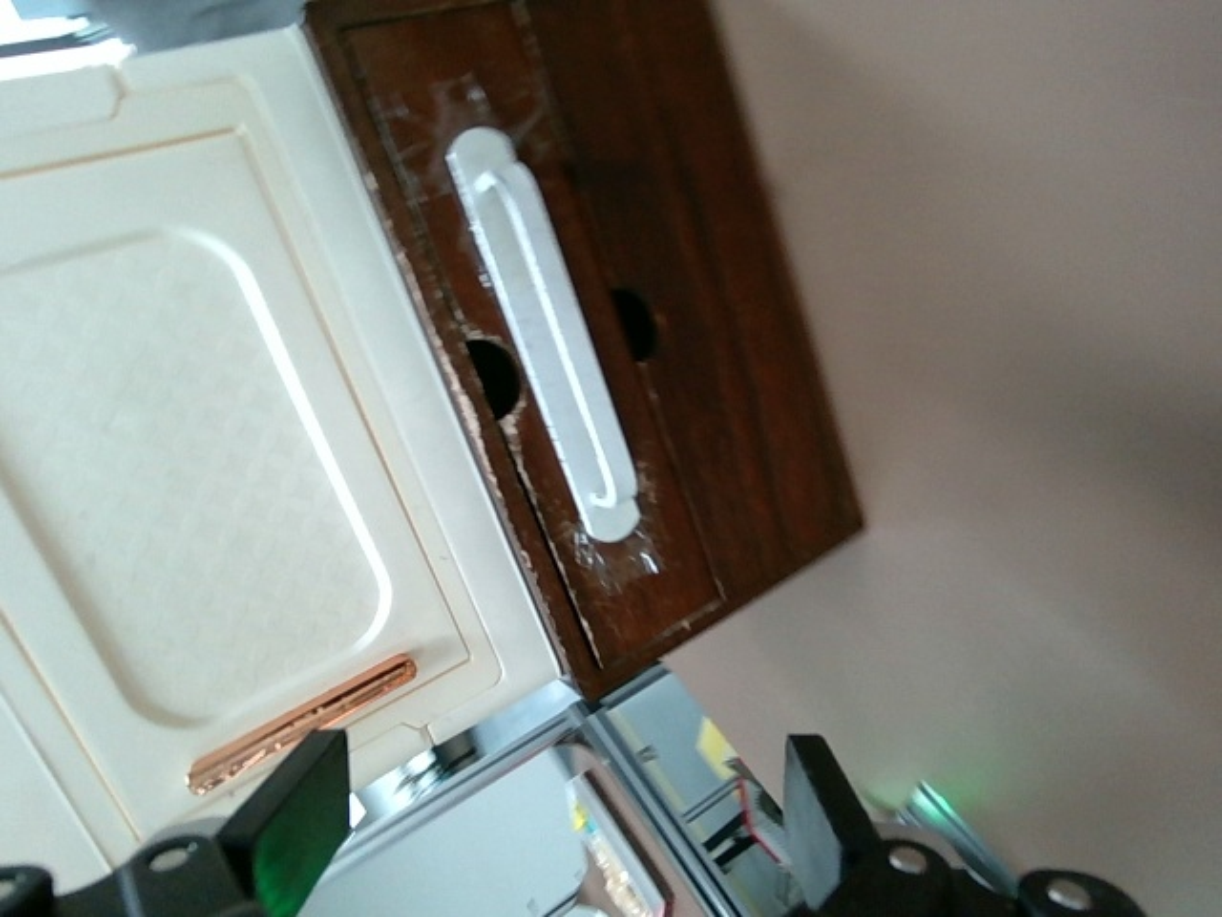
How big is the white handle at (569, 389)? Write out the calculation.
Actual span ~ 20.8 cm
Edge pixels: (476, 128), (622, 537)
Span in the image = sqrt((622 - 476)**2 + (537 - 128)**2) = 434 px
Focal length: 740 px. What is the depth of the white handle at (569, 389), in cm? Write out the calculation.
Distance from the camera = focal length * actual span / span in the image = 740 * 20.8 / 434 = 35.5 cm
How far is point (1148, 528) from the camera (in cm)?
31.9
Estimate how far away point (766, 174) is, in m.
0.418
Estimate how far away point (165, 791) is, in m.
0.315
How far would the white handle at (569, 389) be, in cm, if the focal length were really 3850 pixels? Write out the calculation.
Distance from the camera = focal length * actual span / span in the image = 3850 * 20.8 / 434 = 184.5 cm
